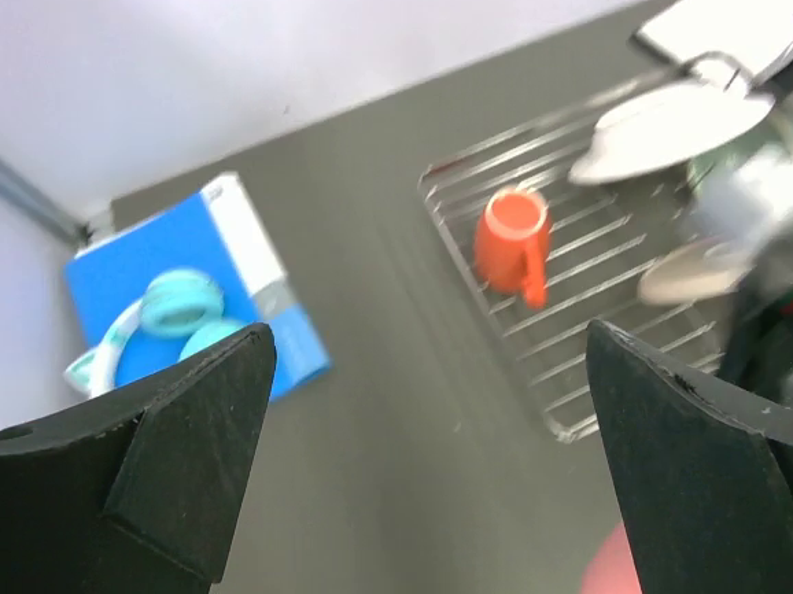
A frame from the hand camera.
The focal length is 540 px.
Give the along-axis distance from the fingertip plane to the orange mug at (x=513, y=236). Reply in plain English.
10.6 inches ahead.
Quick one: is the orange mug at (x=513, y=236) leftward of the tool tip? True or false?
false
